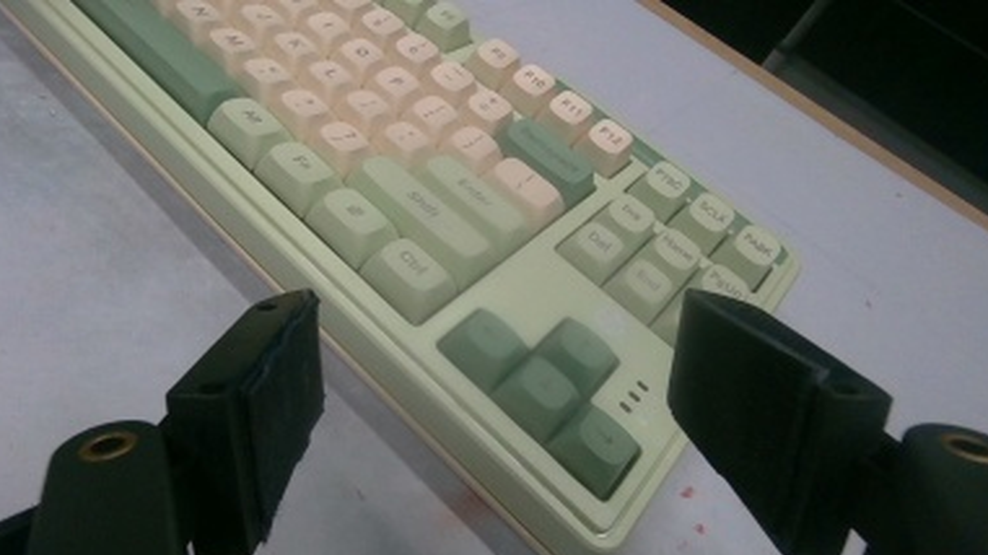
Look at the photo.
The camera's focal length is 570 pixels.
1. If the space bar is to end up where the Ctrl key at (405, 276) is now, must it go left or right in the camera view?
right
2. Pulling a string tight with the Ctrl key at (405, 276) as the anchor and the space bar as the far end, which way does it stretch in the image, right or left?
left
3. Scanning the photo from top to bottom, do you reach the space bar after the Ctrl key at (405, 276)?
no
